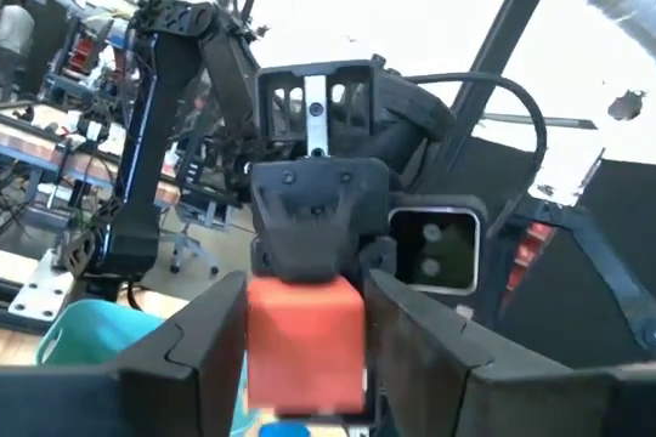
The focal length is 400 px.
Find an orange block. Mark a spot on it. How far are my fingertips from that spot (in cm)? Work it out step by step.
Where the fingertips would meet: pixel (311, 290), depth ≈ 11.0 cm
Orange block: pixel (305, 317), depth ≈ 9.7 cm
Ahead = object depth - fingertip depth = 9.7 - 11.0 = -1.3 cm
Right of the fingertips ≈ -0.3 cm
Down from the fingertips ≈ 0.4 cm
Total distance = √(ahead² + right² + down²) = √((-1.3)² + (-0.3)² + 0.4²) = 1.4 cm
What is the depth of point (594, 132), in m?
2.460
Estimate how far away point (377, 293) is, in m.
0.095
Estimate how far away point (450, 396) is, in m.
0.065
